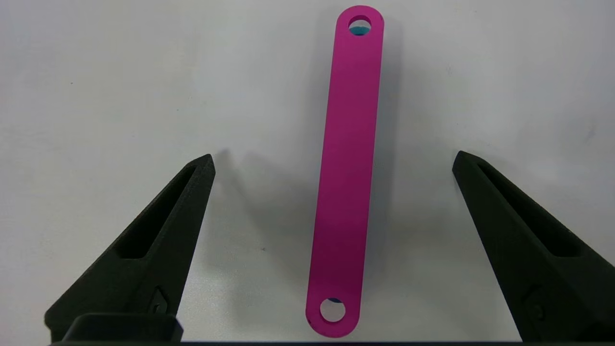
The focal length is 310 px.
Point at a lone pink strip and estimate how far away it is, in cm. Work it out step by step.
Location: (347, 168)
Edge pixels: (320, 169), (372, 174)
Apparent size = √((372 − 320)² + (174 − 169)²) = 52 px
Physical size ≈ 2.0 cm
Depth = focal length × physical size / apparent size = 310 × 2.0 / 52 = 11.9 cm
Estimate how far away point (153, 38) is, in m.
0.158
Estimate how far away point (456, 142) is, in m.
0.136
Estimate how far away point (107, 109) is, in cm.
15.3
